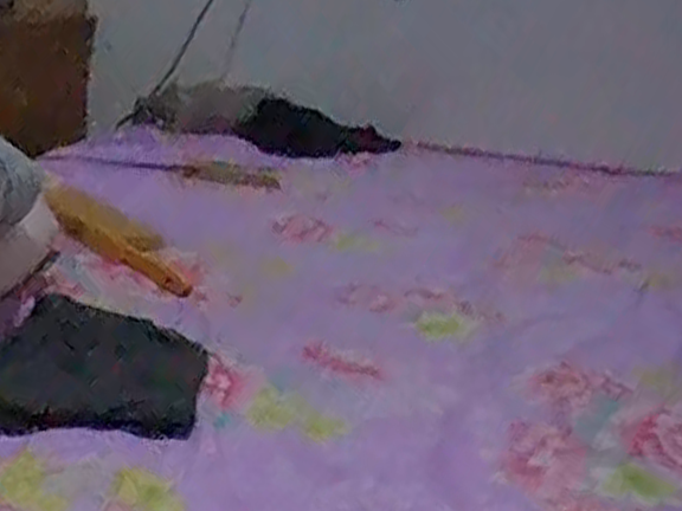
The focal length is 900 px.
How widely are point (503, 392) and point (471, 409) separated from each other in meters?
0.063

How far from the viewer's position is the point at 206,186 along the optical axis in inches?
60.84

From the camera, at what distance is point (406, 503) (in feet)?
2.258

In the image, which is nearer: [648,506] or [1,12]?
[648,506]

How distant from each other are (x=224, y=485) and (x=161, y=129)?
1233 mm

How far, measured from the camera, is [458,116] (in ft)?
5.550

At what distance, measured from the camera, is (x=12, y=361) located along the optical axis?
0.768m

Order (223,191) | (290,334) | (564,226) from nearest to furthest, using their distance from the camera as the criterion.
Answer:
1. (290,334)
2. (223,191)
3. (564,226)

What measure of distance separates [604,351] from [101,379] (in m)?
0.589

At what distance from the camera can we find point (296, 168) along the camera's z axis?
1749mm

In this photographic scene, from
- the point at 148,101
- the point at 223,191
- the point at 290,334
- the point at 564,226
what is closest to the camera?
the point at 290,334

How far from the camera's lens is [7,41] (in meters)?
2.001

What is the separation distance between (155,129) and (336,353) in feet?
3.366

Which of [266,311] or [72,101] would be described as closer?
[266,311]

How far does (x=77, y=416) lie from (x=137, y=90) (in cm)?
135.0

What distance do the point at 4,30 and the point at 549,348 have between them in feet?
4.805

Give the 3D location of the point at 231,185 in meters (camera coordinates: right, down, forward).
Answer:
(-0.182, -0.117, 1.498)

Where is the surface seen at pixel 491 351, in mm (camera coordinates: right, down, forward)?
(177, 113, 1047)

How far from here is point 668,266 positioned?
1.664 meters

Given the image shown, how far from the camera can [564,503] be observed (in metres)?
0.703

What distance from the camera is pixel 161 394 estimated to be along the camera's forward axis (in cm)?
75.5

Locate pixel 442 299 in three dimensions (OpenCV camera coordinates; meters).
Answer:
(0.129, 0.057, 1.141)

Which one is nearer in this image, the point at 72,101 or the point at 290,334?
the point at 290,334
